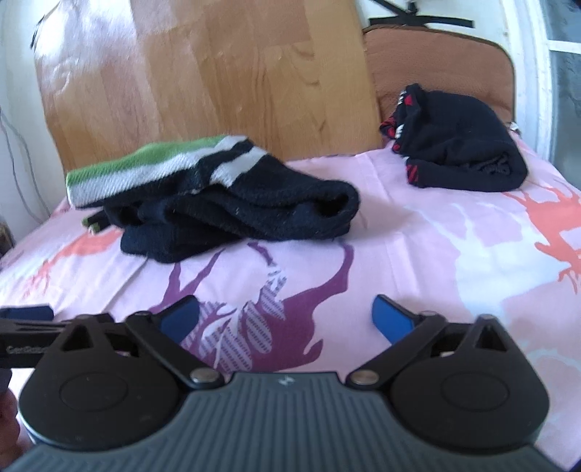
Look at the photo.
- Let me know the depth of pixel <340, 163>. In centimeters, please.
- 42.8 centimeters.
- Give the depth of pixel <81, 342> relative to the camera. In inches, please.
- 2.6 inches.
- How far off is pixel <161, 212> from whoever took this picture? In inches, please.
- 7.8 inches.
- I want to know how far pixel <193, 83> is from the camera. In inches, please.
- 16.9 inches.
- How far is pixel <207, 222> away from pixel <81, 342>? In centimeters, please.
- 15.1 centimeters.
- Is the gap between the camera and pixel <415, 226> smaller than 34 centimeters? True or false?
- True.
